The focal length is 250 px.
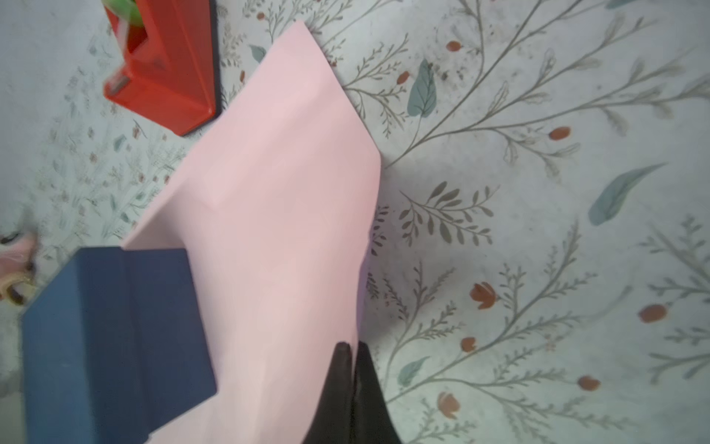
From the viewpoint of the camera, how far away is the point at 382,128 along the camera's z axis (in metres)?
0.158

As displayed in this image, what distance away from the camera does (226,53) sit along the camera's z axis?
236 millimetres

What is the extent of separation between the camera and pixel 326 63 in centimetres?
18.1

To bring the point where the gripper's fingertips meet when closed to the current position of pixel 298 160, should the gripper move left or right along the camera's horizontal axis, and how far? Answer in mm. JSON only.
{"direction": "left", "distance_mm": 40}

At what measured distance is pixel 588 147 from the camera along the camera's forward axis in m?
0.112

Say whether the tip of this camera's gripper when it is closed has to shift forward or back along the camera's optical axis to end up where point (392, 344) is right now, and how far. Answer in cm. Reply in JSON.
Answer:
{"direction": "forward", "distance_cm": 5.1}

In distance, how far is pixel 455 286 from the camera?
0.435ft

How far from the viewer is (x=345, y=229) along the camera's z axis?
0.165m

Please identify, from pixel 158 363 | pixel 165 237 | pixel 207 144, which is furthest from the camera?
pixel 165 237

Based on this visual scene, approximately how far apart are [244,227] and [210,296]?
0.231 feet

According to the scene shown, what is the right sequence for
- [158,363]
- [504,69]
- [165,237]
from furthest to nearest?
[165,237], [158,363], [504,69]

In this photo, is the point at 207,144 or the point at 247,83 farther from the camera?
the point at 207,144

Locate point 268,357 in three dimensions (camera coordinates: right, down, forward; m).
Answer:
(-0.064, 0.100, 0.186)

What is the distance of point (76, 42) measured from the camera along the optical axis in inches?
16.99

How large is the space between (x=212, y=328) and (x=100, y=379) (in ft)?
0.234

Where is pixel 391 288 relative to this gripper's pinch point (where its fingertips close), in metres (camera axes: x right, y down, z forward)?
(0.024, -0.010, 0.054)

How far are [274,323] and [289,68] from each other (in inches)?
7.28

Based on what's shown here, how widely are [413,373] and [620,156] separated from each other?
138 millimetres

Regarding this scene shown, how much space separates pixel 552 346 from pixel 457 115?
0.378 feet

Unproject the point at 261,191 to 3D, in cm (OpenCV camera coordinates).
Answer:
(-7.4, -1.8, 20.1)

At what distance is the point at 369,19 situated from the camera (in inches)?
6.64

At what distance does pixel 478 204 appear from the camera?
13.1 centimetres

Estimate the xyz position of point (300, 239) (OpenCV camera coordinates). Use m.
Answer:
(-0.038, 0.016, 0.180)

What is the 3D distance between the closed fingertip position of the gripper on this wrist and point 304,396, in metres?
0.105

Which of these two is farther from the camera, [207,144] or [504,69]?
[207,144]

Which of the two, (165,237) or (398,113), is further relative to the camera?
(165,237)

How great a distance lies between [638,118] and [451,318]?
11.6cm
